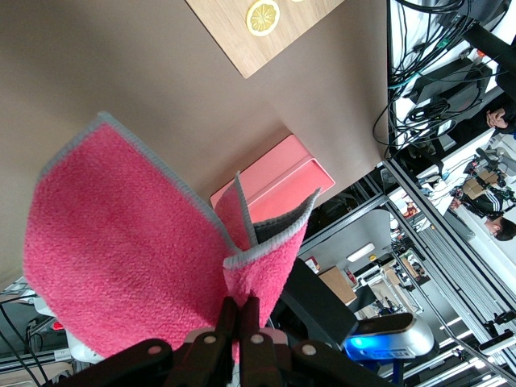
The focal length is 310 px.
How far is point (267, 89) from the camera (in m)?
0.623
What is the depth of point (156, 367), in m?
0.104
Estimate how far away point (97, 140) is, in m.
0.179
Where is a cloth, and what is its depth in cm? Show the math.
Location: (121, 234)
Edges: (30, 207), (276, 300)
Size in pixels = sqrt((276 - 30)**2 + (300 - 207)**2) = 263 px
Actual size ~ 14.5 cm
Depth = focal length * actual size / size in pixels = 310 * 14.5 / 263 = 17.1 cm
